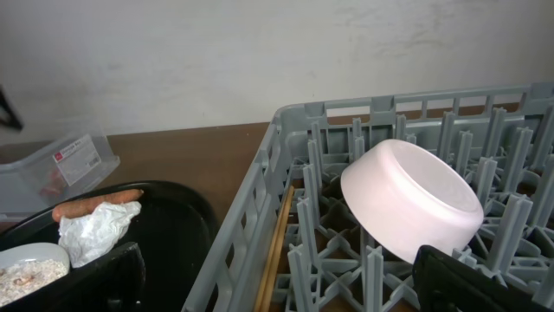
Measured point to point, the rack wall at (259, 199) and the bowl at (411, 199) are 143 millimetres apart.
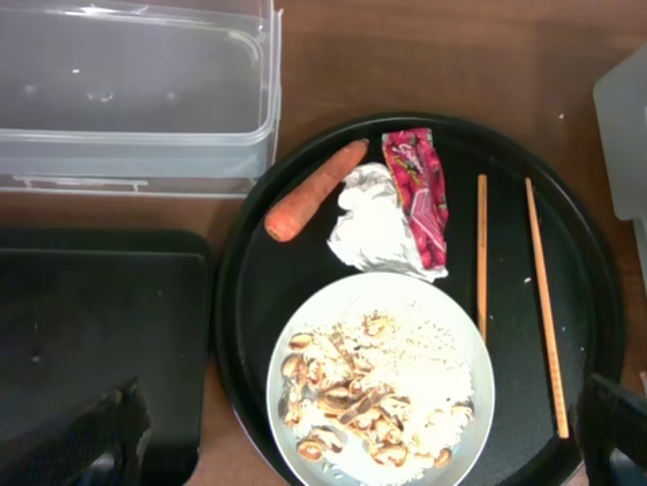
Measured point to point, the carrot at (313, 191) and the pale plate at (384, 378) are 170 millimetres apart.
